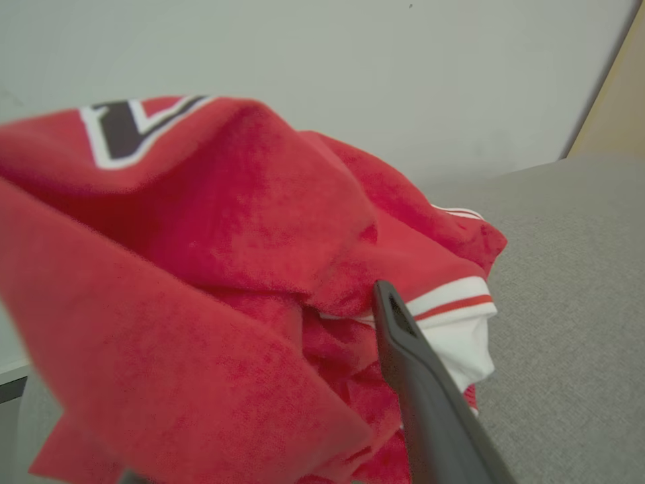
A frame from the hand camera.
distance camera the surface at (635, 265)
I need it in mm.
255 mm

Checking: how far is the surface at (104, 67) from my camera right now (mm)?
353 mm

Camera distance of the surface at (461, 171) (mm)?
746 mm

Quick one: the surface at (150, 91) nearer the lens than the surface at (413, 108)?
Yes

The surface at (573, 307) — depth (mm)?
218 mm

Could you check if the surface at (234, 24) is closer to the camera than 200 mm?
No

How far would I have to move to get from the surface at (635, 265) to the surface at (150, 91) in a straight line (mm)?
511 mm

